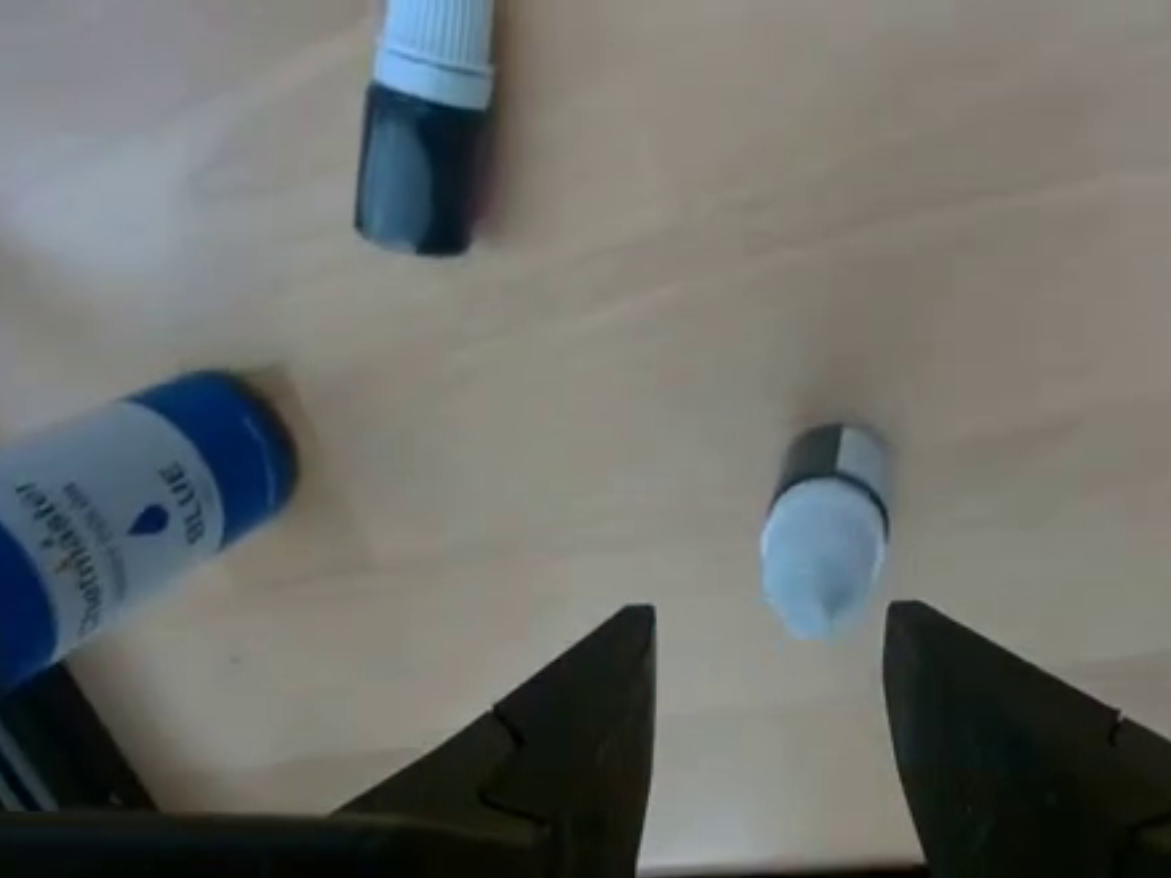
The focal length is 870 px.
depth of the pale cap (m): 0.132
the blue bottle @ (x=70, y=551) ↔ the pale cap @ (x=830, y=521) distance (m): 0.115
required jaw opening for the pale cap (m): 0.019
the blue bottle observed depth (m): 0.129
